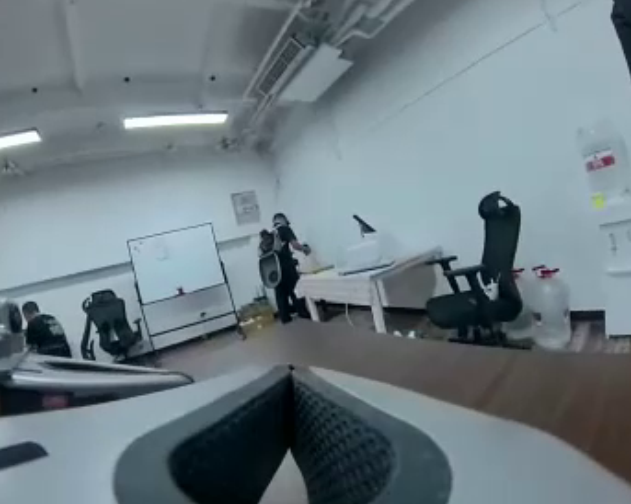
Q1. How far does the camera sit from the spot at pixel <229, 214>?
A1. Approximately 421.1 centimeters

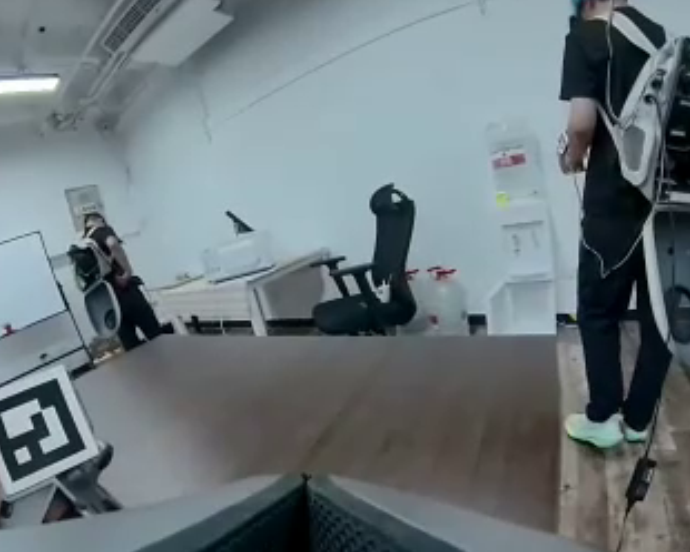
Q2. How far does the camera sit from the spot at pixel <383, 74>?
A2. Approximately 211.7 centimeters

